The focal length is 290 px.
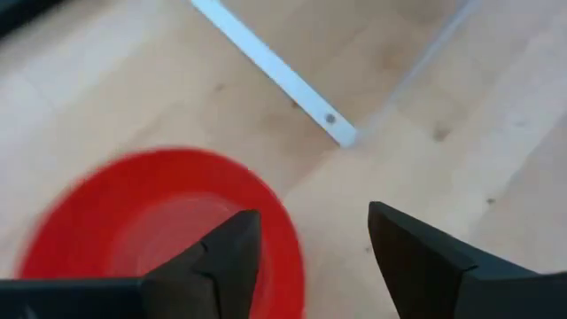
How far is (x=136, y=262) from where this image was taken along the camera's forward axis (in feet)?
0.486

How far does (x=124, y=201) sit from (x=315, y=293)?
0.372 feet

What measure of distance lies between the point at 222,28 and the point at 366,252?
175 mm

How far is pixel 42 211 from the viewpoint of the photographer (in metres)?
0.163

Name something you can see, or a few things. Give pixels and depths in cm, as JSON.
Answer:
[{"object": "red mini bowl", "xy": [159, 221], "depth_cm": 15.4}]

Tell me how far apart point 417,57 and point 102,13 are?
225 millimetres

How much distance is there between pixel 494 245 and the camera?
168 mm

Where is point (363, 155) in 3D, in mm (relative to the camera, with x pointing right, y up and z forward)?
(49, 4, 180)

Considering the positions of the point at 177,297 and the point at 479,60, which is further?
the point at 479,60

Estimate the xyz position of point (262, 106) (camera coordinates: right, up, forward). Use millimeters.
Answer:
(-15, 36, 186)

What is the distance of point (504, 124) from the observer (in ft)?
0.624

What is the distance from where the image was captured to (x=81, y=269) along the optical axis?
0.443 ft

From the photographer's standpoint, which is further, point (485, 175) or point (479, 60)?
point (479, 60)

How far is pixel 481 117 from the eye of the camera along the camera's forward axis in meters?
0.191

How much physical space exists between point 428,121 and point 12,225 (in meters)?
0.257

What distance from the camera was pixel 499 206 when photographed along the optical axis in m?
0.175

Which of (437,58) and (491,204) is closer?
(491,204)

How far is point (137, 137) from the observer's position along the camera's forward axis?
17.7 centimetres
